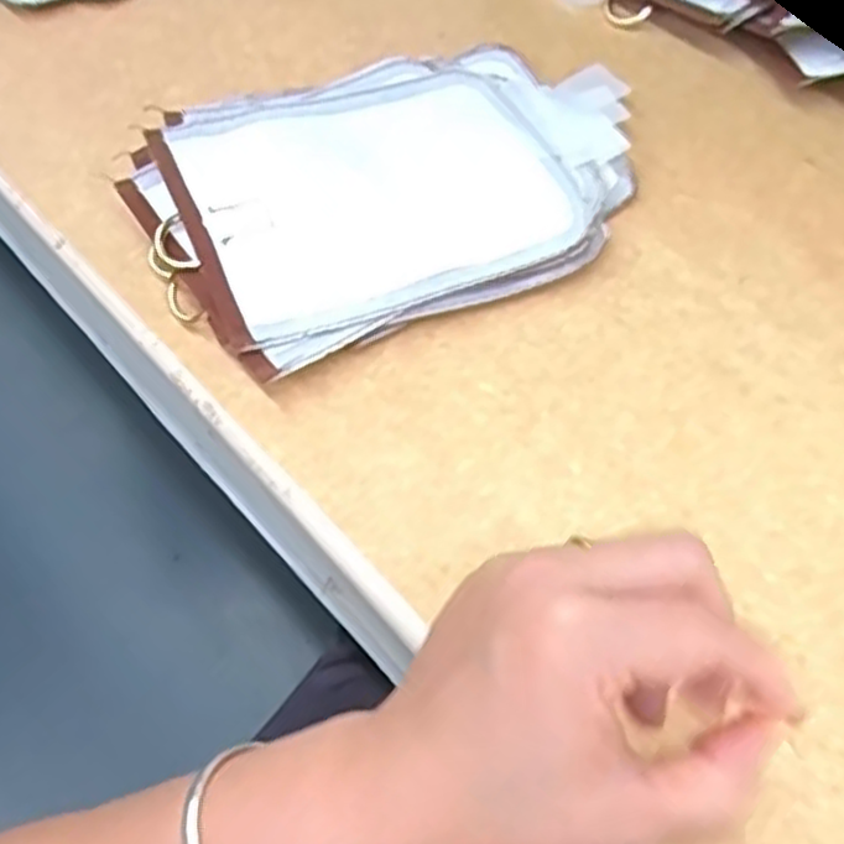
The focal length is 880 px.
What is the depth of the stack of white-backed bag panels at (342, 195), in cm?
42.9
